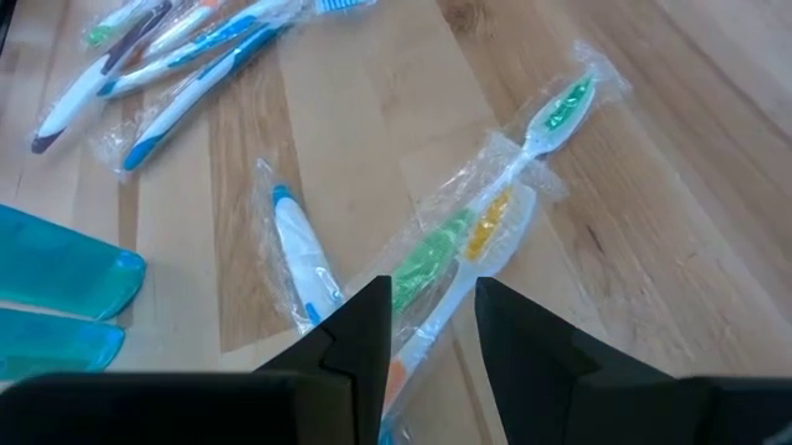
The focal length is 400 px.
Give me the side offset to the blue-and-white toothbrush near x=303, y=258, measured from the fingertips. left 0.046 meters
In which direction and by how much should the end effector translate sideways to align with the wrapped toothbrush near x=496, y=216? right 0.026 meters
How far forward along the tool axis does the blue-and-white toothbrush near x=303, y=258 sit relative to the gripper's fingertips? 0.043 meters
